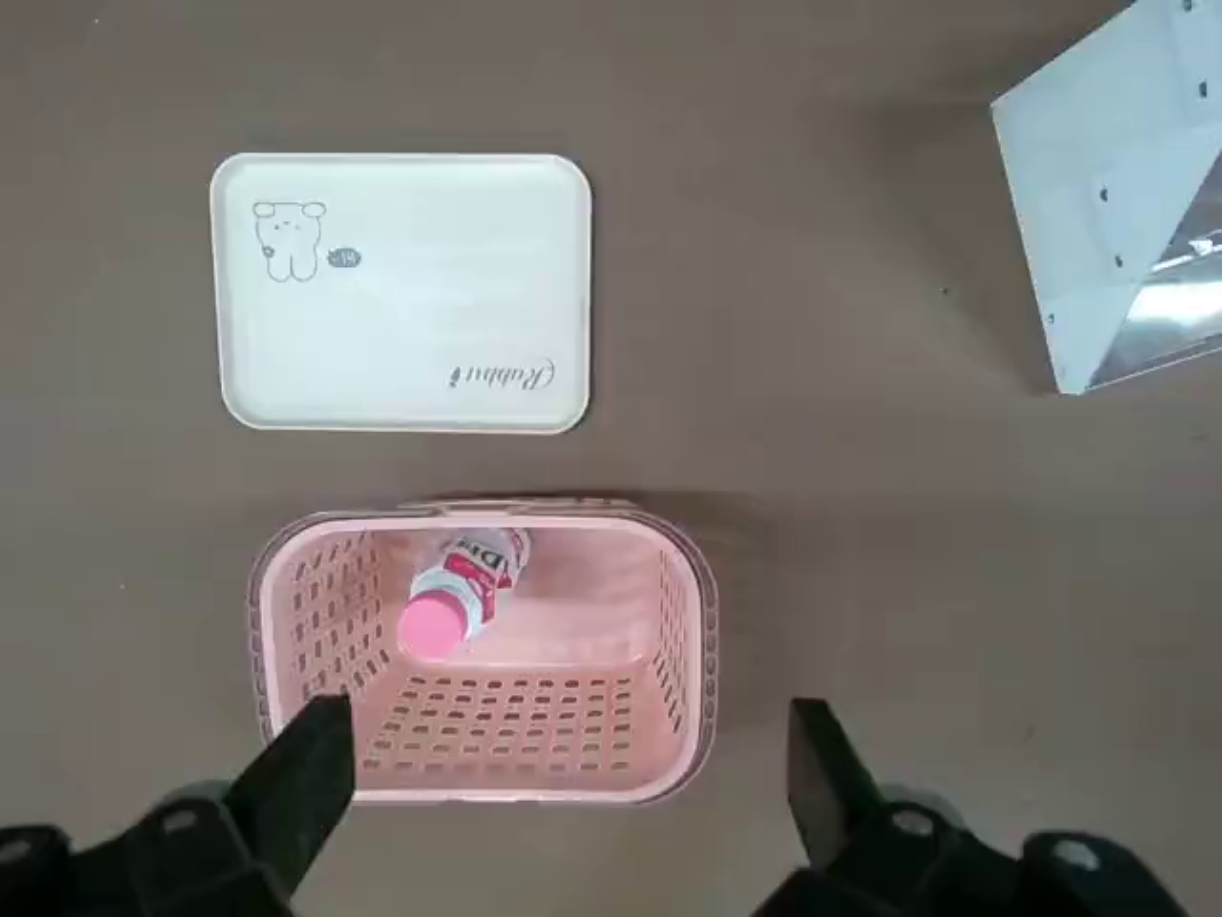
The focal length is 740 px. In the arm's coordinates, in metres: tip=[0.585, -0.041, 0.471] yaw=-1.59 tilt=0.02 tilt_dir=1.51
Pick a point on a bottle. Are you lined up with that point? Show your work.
Bottle: pixel (455, 593)
Where the gripper would land: (622, 458)
Offset right in the picture: about -0.099 m
Offset up in the picture: about -0.062 m
Picture right, in the arm's axes = (cos(yaw), sin(yaw)) = (cos(-1.59), sin(-1.59)) = (-0.019, -1.000)
Picture up, in the arm's axes = (-sin(yaw), cos(yaw)) = (1.000, -0.019)
Move = offset right * picture right + offset up * picture up = -0.099 * (-0.019, -1.000) + (-0.062) * (1.000, -0.019) = (-0.060, 0.100) m
Goal = tip + move = (0.585, -0.041) + (-0.060, 0.100) = (0.525, 0.059) m
Length of the move = sqrt((-0.060)^2 + 0.100^2) = 0.117 m
Lined up (within 0.02 m)? 0.117 >= 0.02, so no
